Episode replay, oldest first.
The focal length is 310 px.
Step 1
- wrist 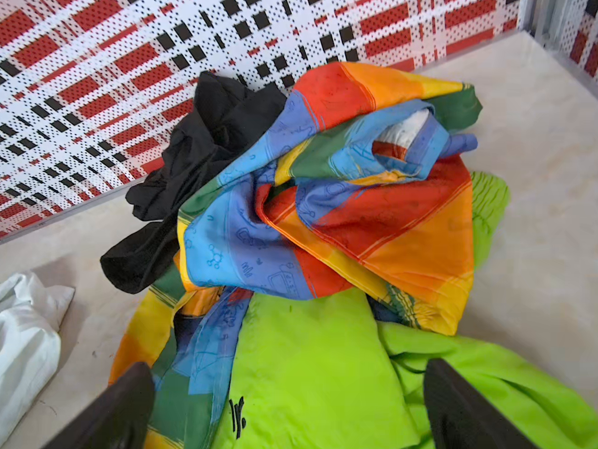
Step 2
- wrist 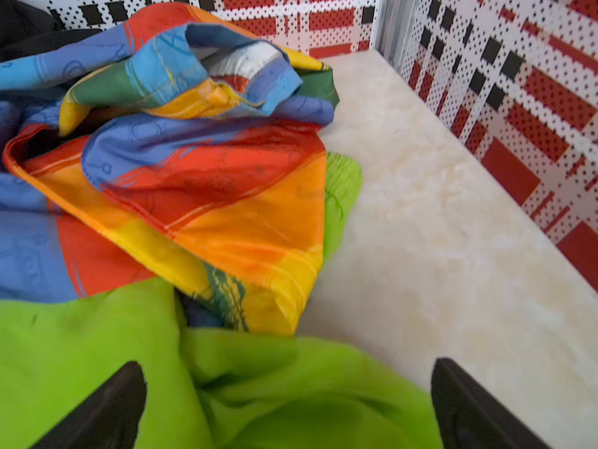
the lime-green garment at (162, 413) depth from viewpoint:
4.9 inches
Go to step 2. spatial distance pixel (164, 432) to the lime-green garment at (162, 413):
0.2 inches
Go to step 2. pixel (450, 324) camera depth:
8.7 inches
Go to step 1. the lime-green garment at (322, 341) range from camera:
9.5 inches
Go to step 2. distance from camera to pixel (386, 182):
11.5 inches
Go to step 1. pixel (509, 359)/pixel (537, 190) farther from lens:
pixel (537, 190)
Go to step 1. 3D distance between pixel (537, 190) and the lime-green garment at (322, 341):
10.1 inches
